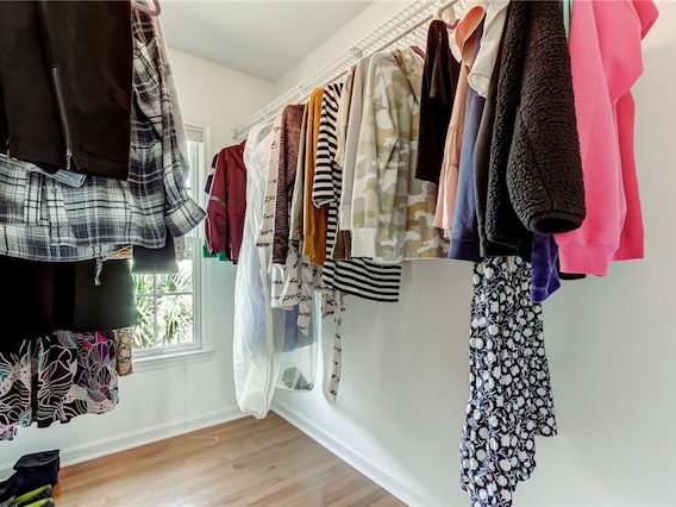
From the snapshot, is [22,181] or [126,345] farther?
[126,345]

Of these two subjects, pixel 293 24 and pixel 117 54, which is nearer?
pixel 117 54

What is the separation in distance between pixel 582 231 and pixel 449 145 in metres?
0.36

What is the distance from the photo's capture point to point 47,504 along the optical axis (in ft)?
4.82

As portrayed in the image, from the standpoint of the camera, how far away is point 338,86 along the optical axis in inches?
51.0

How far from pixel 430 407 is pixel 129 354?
139cm

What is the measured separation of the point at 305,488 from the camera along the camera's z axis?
1.67 m

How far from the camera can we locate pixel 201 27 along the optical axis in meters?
1.97

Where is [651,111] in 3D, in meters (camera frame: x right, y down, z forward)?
(0.82, -0.37, 0.94)

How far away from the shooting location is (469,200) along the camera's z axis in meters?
0.74

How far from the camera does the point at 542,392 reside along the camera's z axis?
1.00 meters

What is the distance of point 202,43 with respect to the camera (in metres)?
2.11

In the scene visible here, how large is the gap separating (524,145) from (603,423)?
2.96ft

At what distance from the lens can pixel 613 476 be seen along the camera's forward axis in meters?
1.00

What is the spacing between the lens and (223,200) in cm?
197

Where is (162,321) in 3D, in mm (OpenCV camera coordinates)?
(-1121, 436, 2268)

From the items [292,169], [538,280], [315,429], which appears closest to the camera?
[538,280]

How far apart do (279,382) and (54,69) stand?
1.58 m

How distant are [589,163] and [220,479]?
6.39ft

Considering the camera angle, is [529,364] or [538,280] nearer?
[538,280]

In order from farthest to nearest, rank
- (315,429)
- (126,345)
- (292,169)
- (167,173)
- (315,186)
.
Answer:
(315,429) > (126,345) > (292,169) > (315,186) > (167,173)

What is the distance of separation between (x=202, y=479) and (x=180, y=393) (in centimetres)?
63

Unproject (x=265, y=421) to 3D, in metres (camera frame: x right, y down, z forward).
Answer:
(-0.47, 1.11, 2.34)
